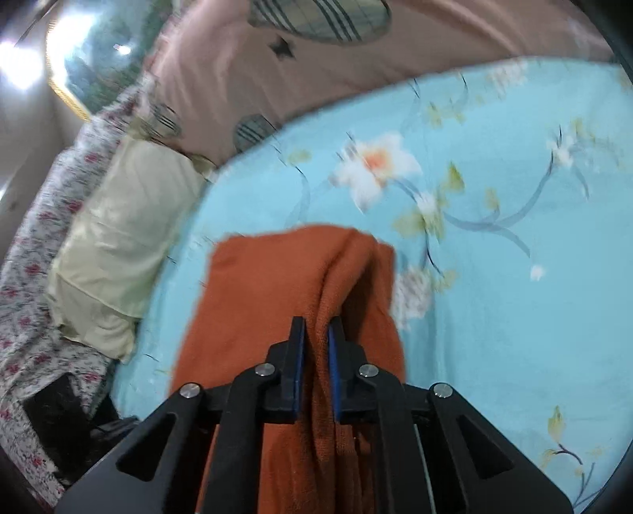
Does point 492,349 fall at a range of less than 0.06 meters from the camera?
No
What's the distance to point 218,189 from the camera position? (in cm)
49.5 centimeters
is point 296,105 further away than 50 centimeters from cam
No
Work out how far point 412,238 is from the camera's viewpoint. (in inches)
7.4 inches
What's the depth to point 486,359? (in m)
0.107 meters
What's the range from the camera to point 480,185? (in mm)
162 millimeters
